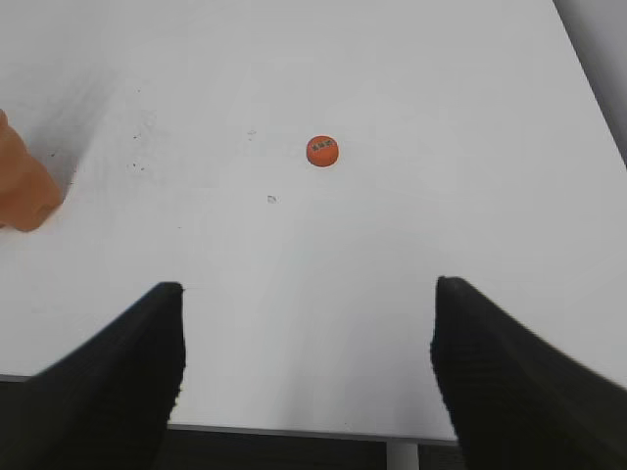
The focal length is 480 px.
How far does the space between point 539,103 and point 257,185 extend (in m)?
0.294

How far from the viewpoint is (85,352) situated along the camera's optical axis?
0.281 ft

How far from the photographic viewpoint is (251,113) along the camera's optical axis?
47.7cm

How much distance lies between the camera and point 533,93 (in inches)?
19.31

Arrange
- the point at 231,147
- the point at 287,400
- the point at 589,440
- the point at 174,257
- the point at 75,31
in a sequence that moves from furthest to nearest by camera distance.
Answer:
the point at 75,31, the point at 231,147, the point at 174,257, the point at 287,400, the point at 589,440

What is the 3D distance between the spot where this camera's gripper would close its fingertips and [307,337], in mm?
229

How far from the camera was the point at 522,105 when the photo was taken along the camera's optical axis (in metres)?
0.481

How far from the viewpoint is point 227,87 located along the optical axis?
0.499 metres

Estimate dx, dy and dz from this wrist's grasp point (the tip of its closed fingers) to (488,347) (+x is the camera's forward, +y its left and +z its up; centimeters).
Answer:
(-3.1, -3.3, 0.1)

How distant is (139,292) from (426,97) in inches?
12.90

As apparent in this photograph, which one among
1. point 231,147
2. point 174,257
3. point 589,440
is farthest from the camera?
point 231,147

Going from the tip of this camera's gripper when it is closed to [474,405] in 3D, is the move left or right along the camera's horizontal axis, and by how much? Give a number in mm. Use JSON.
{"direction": "right", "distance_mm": 33}

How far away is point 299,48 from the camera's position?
537mm

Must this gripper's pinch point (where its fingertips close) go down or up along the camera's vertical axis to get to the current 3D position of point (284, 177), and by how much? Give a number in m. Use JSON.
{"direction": "up", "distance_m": 0.061}

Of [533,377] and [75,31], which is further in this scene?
[75,31]

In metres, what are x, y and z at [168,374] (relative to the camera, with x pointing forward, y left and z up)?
(0.107, 0.033, -0.035)

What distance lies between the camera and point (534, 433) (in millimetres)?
73

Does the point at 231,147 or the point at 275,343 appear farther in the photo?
the point at 231,147

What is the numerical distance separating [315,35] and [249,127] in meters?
0.160

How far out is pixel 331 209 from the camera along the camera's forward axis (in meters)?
0.408

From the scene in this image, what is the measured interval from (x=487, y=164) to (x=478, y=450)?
37.3cm

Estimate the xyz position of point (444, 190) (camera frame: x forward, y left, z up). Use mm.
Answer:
(418, -112, 23)

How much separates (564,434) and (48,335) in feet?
1.183

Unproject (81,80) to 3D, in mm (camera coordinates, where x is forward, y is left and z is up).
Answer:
(506, 244, 142)

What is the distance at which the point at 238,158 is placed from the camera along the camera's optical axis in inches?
17.39

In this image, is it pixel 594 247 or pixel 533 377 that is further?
pixel 594 247

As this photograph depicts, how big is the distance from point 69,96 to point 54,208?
0.481ft
